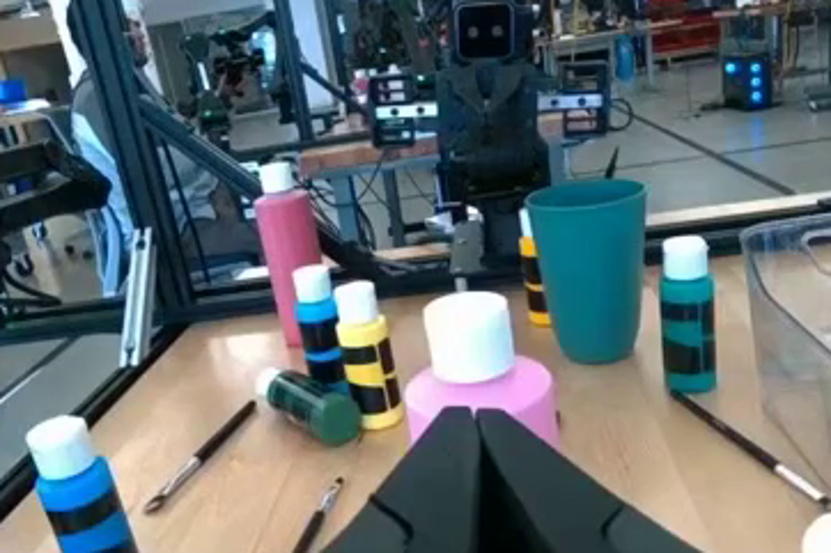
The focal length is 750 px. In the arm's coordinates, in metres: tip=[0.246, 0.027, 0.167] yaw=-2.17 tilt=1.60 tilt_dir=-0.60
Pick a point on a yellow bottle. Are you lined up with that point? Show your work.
Yellow bottle: at (370, 365)
Where the gripper would land, going straight down: below the image
Offset right in the image ≈ -0.062 m
Offset up in the image ≈ 0.360 m
Image right, in the arm's axes = (cos(yaw), sin(yaw)) = (cos(-2.17), sin(-2.17)) = (-0.564, -0.826)
Image up, in the arm's axes = (-sin(yaw), cos(yaw)) = (0.826, -0.564)
Move = offset right × image right + offset up × image up = -0.062 × (-0.564, -0.826) + 0.360 × (0.826, -0.564) = (0.332, -0.152) m
New position = tip + move = (0.246, 0.027) + (0.332, -0.152) = (0.578, -0.125) m
Distance to move = √(0.332² + (-0.152)²) = 0.365 m
Lined up (within 0.02 m)? 0.365 ≥ 0.02, so no
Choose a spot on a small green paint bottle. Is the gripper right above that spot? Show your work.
Small green paint bottle: at (685, 285)
Where the gripper would land, going straight down: below the image
Offset right in the image ≈ 0.145 m
Offset up in the image ≈ 0.353 m
Image right, in the arm's axes = (cos(yaw), sin(yaw)) = (cos(-2.17), sin(-2.17)) = (-0.564, -0.826)
Image up, in the arm's axes = (-sin(yaw), cos(yaw)) = (0.826, -0.564)
Move = offset right × image right + offset up × image up = 0.145 × (-0.564, -0.826) + 0.353 × (0.826, -0.564) = (0.210, -0.319) m
New position = tip + move = (0.246, 0.027) + (0.210, -0.319) = (0.456, -0.292) m
Distance to move = √(0.210² + (-0.319)²) = 0.382 m
Lined up (within 0.02 m)? 0.382 ≥ 0.02, so no
